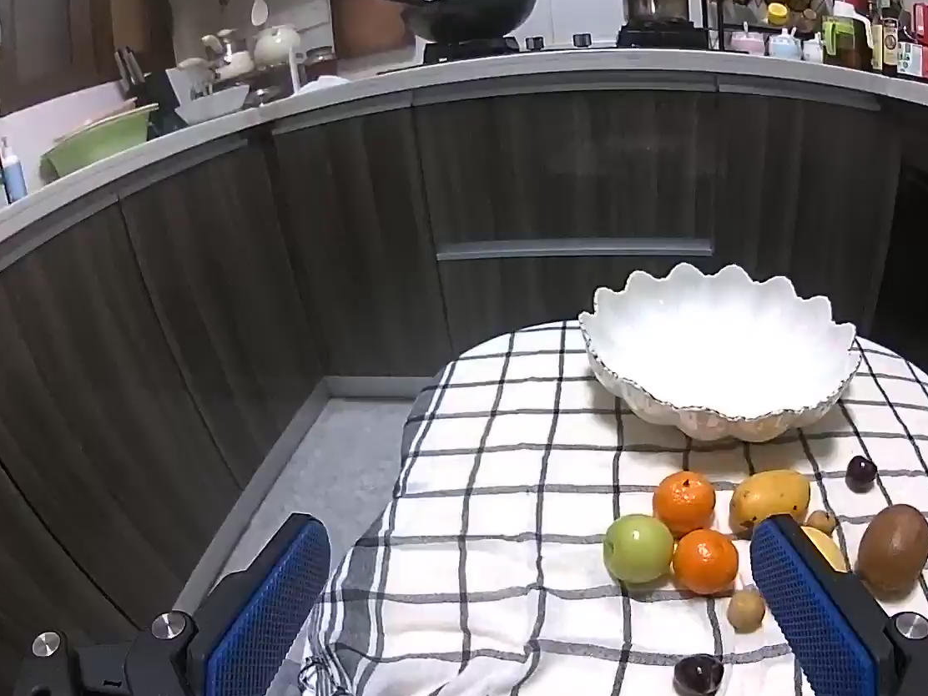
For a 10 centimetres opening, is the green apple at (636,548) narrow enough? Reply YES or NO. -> YES
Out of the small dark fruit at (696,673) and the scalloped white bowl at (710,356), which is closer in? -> the small dark fruit
